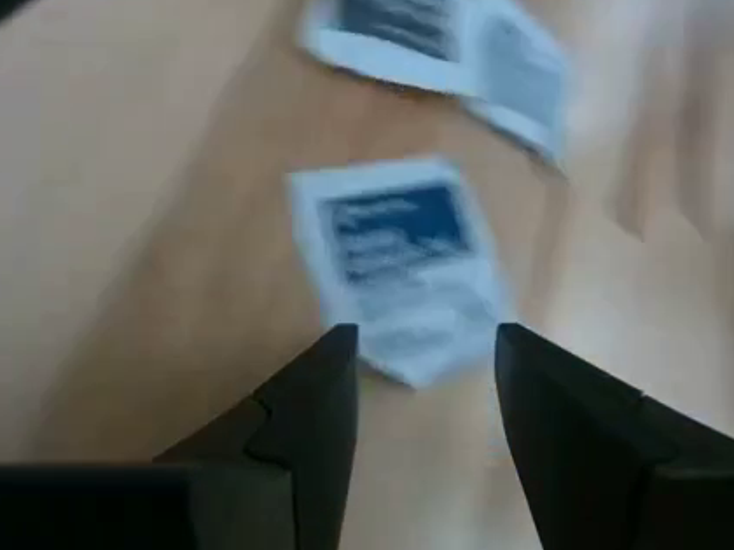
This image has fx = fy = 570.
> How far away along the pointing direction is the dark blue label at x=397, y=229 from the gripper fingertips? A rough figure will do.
About 0.03 m.
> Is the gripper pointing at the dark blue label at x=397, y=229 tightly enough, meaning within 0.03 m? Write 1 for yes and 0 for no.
1
